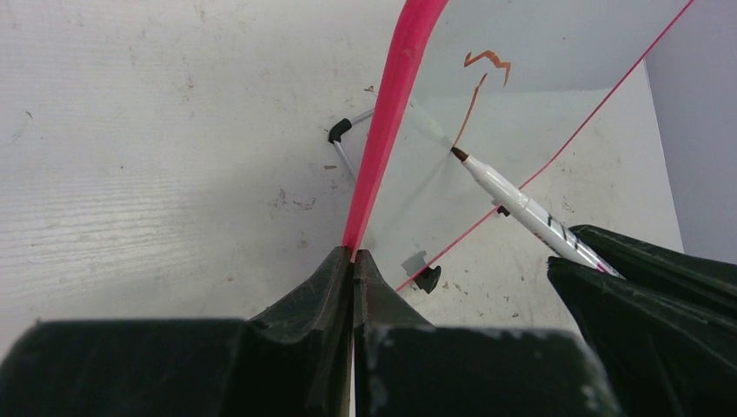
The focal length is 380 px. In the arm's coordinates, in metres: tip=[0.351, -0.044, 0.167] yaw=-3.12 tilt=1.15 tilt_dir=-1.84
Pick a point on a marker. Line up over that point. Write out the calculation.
Marker: at (528, 208)
Where the gripper would land: (247, 266)
Offset right in the picture ≈ 0.050 m
Offset up in the picture ≈ 0.017 m
Picture right, in the arm's axes = (cos(yaw), sin(yaw)) = (cos(-3.12), sin(-3.12)) = (-1.000, -0.022)
Picture up, in the arm's axes = (-sin(yaw), cos(yaw)) = (0.022, -1.000)
Move = offset right × picture right + offset up × picture up = 0.050 × (-1.000, -0.022) + 0.017 × (0.022, -1.000) = (-0.050, -0.018) m
Target = tip + move = (0.351, -0.044) + (-0.050, -0.018) = (0.301, -0.062) m
Distance to move = √((-0.050)² + (-0.018)²) = 0.053 m
Lined up already (within 0.02 m)? 0.053 ≥ 0.02, so no
